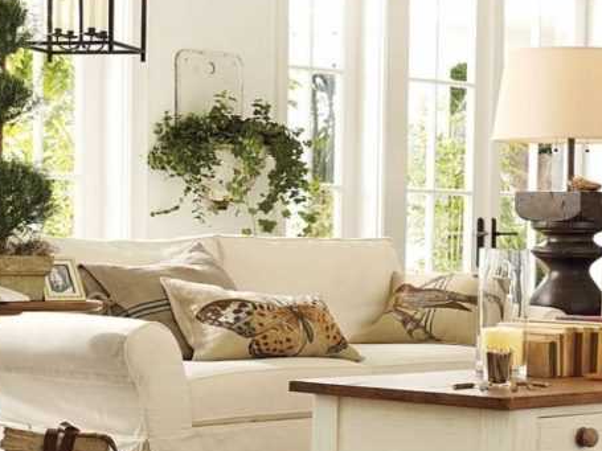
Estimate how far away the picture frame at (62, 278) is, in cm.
426.2
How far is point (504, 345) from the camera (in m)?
3.471
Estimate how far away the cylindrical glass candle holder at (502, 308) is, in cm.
358.6
